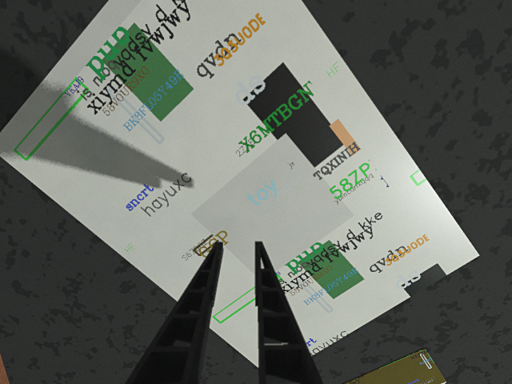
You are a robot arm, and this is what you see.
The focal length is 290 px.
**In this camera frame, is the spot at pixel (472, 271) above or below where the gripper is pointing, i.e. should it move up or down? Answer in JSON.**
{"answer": "down"}

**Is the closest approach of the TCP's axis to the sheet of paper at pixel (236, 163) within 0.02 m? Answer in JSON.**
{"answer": false}

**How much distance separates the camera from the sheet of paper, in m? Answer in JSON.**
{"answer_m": 0.199}

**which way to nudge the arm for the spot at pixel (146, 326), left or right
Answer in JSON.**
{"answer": "left"}

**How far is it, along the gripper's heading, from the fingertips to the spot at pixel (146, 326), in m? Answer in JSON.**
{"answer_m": 0.053}

